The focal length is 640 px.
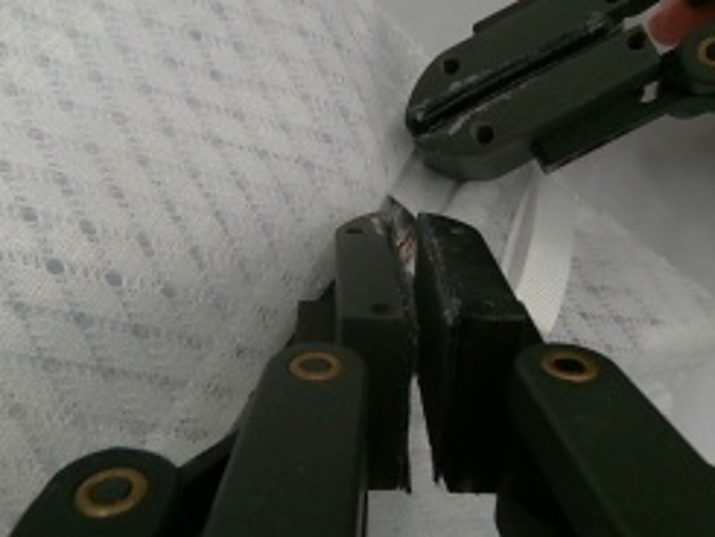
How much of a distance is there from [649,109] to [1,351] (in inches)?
4.16

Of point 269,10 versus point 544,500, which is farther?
point 269,10

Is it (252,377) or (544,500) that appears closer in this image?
(544,500)

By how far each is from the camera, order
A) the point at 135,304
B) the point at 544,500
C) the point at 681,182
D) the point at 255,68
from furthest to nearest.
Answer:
the point at 681,182 → the point at 255,68 → the point at 135,304 → the point at 544,500

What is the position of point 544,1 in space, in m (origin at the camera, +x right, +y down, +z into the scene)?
(0.031, -0.045, 0.107)

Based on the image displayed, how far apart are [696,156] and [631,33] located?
107mm

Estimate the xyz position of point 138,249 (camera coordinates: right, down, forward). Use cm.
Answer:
(-3.3, -0.3, 9.4)

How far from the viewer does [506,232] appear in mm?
133

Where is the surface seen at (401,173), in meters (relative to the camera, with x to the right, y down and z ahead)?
(0.008, -0.019, 0.124)

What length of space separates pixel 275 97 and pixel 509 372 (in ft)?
0.215

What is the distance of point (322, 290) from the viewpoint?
0.105 metres

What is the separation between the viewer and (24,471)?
0.080m

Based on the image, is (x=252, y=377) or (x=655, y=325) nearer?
(x=252, y=377)

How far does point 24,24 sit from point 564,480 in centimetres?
9.5

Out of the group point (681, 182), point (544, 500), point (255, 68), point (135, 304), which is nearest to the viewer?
point (544, 500)

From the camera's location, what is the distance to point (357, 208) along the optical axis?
116mm

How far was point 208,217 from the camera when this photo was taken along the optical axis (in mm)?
101

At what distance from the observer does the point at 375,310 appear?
8.0 cm

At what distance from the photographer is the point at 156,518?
0.054m

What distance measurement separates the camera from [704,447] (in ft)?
0.529

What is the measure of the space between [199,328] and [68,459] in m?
0.025

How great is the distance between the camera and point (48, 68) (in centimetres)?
9.3

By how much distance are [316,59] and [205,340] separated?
0.191 feet
